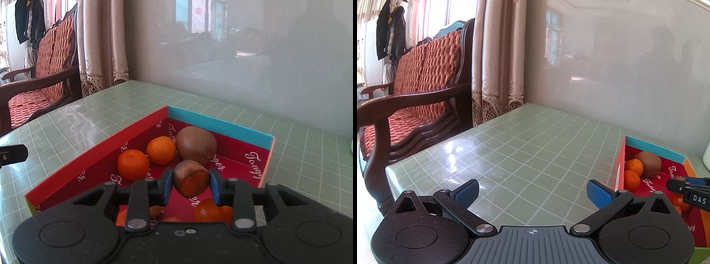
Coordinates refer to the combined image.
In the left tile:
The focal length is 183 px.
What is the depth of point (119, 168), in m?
0.20
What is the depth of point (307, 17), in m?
0.28
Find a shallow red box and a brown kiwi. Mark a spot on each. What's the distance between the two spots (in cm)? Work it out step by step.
Shallow red box: at (93, 156), depth ≈ 18.5 cm
Brown kiwi: at (196, 146), depth ≈ 22.9 cm
Gap in the image plane ≈ 11.8 cm
Depth gap = 22.9 - 18.5 = 4.4 cm
Distance = √(gap in the image plane² + depth gap²) = √(11.8² + 4.4²) = 12.6 cm
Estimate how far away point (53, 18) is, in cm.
118.6
